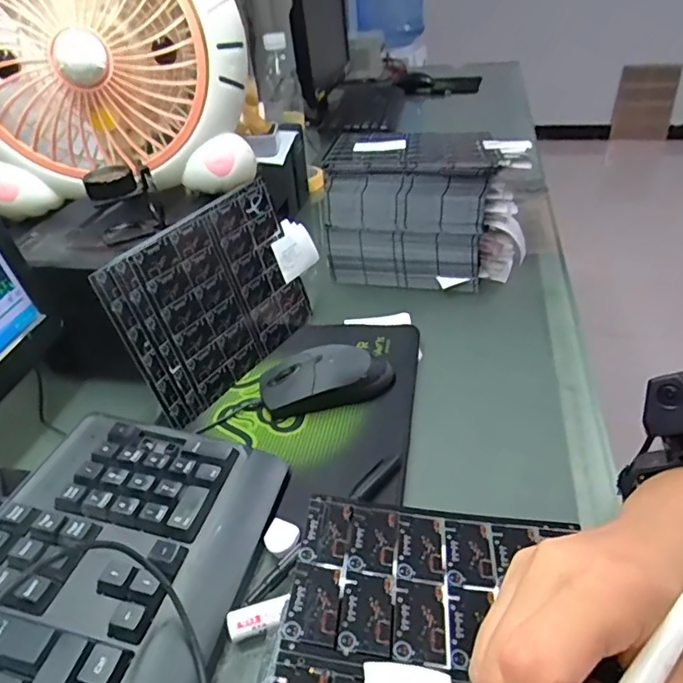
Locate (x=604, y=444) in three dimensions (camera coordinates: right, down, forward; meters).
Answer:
(0.205, 0.080, 0.420)

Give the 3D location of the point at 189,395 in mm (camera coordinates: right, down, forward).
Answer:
(-126, 45, 447)

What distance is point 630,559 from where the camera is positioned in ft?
0.63

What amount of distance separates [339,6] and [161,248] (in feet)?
4.01

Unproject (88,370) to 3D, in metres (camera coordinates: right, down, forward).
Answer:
(-0.244, 0.028, 0.521)

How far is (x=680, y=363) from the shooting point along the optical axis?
2.00 metres

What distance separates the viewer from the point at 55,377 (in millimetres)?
518

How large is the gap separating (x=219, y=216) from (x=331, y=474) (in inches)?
9.38

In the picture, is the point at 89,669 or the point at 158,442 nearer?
the point at 89,669

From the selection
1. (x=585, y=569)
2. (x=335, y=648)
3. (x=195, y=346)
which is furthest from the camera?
(x=195, y=346)

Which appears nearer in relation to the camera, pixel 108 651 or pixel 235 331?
pixel 108 651

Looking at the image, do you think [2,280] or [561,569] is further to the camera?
[2,280]

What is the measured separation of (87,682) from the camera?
259 millimetres

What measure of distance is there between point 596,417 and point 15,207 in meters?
0.54

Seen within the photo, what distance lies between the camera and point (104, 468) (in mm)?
361

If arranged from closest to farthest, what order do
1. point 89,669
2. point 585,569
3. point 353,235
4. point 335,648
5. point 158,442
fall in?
point 585,569
point 335,648
point 89,669
point 158,442
point 353,235

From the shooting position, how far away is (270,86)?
0.82 metres

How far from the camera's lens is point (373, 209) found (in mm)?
579

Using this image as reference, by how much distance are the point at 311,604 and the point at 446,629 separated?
0.06 meters

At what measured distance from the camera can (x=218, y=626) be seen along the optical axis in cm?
30.0

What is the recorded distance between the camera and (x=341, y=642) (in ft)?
0.76

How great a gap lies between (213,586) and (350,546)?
0.325 feet

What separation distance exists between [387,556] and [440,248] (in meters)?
0.39
